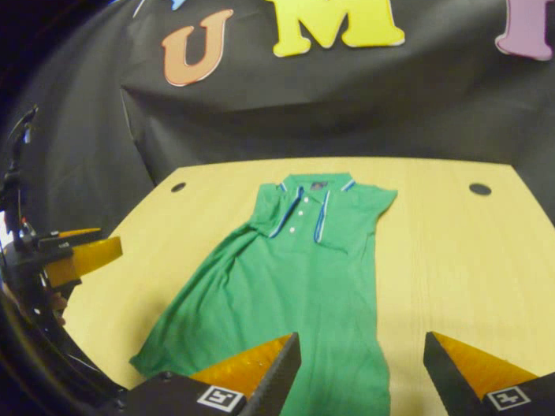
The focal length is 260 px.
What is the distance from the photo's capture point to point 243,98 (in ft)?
2.329

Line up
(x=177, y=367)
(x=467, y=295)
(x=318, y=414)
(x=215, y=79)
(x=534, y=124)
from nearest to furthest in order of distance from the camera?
(x=318, y=414) → (x=467, y=295) → (x=177, y=367) → (x=534, y=124) → (x=215, y=79)

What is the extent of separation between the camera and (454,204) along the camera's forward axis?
41.7 cm

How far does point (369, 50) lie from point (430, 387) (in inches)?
28.50

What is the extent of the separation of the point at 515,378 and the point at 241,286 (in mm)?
382

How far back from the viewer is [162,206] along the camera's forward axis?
72.3 centimetres

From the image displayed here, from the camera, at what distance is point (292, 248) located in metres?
0.433

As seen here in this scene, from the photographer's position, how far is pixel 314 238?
17.26 inches

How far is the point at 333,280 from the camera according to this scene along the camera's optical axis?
1.164 ft

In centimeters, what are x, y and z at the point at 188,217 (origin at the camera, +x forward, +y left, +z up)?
(62.1, 23.1, -2.1)

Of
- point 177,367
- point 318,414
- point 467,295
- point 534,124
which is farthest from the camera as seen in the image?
point 534,124

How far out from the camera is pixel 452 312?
24.7 cm

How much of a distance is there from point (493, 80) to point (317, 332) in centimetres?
68.4

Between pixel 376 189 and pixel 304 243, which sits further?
pixel 376 189

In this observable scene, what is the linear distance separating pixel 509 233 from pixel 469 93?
0.390 meters

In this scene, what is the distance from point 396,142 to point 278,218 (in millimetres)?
395

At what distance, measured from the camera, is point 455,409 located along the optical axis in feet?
0.177

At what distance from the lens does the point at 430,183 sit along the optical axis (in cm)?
49.5

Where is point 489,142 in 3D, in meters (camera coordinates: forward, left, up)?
(0.459, -0.523, 0.216)

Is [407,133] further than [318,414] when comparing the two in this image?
Yes

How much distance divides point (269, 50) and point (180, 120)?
1.519 ft

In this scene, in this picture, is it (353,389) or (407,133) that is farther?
(407,133)

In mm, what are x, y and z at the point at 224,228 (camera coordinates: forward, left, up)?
(535, 116, -48)
